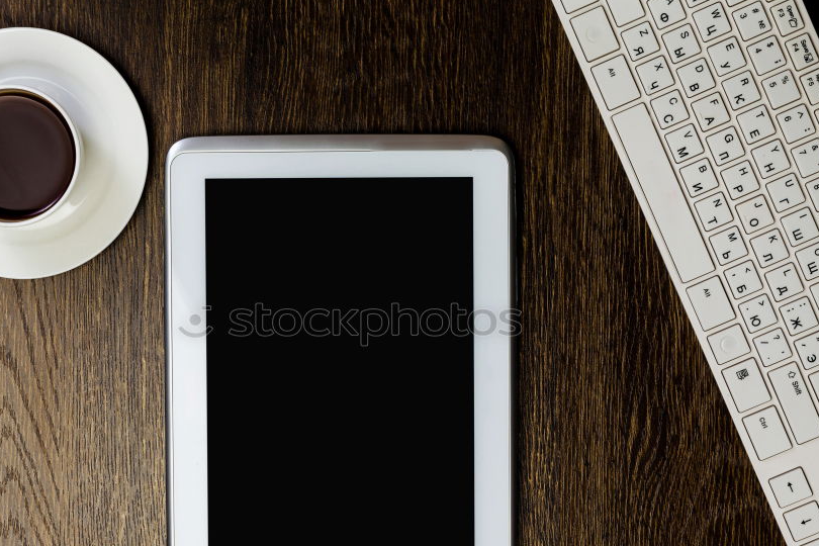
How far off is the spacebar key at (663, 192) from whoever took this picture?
43 centimetres
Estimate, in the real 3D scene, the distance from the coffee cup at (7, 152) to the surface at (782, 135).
38 centimetres
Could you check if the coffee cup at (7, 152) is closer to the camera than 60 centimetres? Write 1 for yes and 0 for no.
1
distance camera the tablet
43 centimetres
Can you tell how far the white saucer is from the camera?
42 centimetres
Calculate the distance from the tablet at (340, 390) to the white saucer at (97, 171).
16 centimetres
